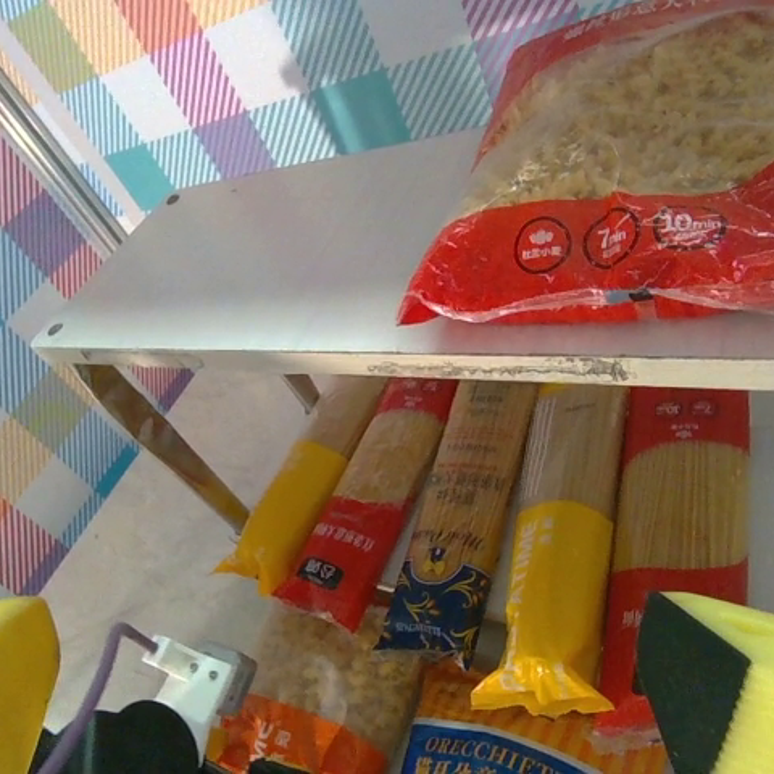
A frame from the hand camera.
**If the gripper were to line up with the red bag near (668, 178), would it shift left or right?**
My answer: right.

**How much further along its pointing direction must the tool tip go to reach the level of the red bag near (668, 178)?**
The red bag near (668, 178): 16.9 cm.

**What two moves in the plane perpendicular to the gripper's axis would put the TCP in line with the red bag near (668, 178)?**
The gripper should go 11.7 cm to the right and 4.1 cm up.

